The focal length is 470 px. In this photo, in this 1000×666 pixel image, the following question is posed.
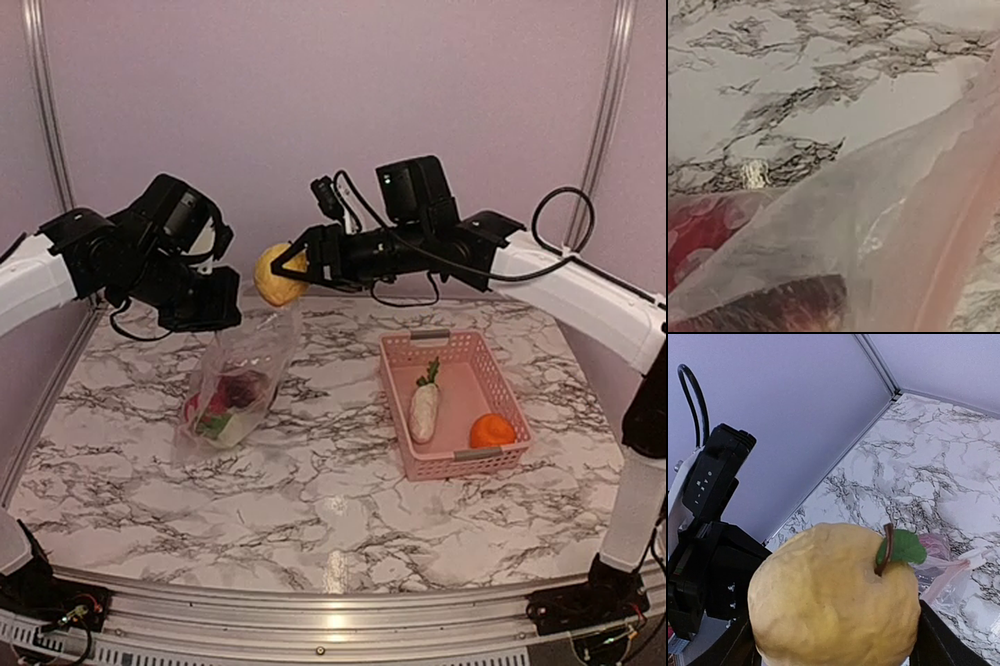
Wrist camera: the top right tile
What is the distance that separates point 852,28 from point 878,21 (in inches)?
1.15

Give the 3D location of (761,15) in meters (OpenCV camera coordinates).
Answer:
(-0.069, -0.139, 0.420)

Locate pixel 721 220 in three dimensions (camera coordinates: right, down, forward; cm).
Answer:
(-7.2, 3.3, 29.1)

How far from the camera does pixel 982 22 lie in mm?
471

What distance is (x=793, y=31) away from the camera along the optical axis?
42.1cm

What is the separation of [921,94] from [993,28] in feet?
0.432

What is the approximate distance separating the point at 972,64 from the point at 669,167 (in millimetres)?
301

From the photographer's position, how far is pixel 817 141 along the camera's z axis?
391 mm

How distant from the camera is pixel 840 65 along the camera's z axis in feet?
1.373

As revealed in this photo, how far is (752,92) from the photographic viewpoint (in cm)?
39.4

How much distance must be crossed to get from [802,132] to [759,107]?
0.042m

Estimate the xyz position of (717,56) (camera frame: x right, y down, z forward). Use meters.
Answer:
(-0.103, -0.097, 0.399)

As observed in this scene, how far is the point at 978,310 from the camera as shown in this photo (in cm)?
36.9

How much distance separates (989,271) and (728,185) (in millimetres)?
231

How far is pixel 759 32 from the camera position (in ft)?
1.358

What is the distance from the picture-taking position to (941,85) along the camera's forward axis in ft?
1.421

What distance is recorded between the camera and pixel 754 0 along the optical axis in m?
0.425

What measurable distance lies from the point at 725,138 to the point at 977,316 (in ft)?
0.841
